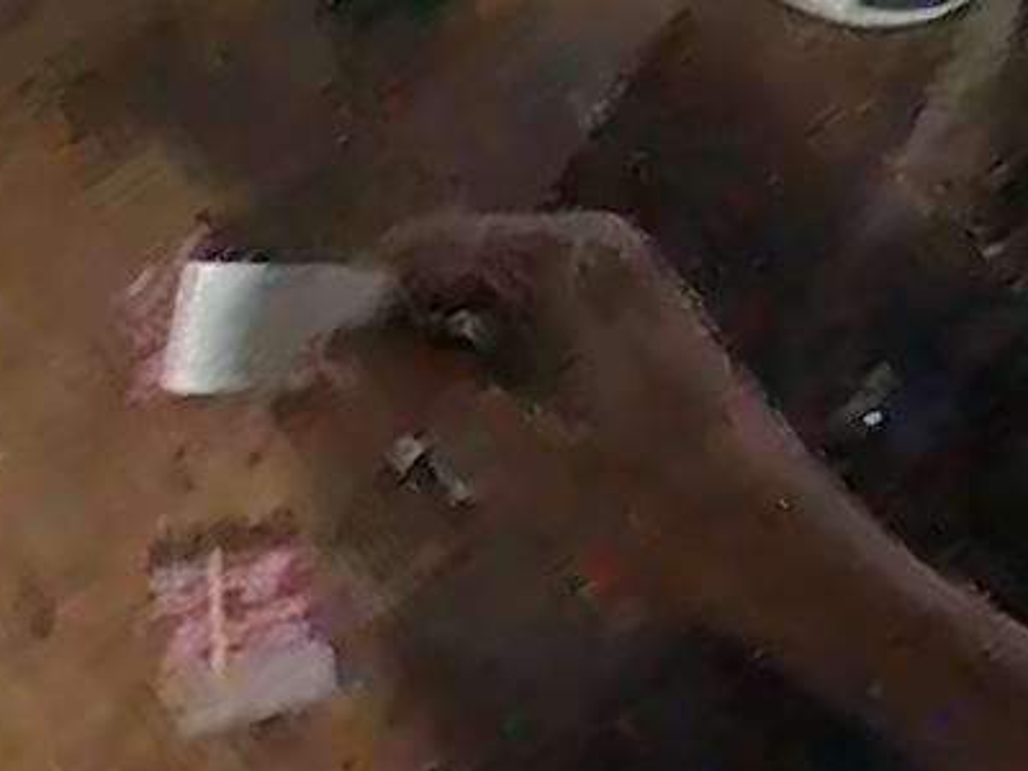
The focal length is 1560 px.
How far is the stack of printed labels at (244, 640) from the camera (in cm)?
50.2
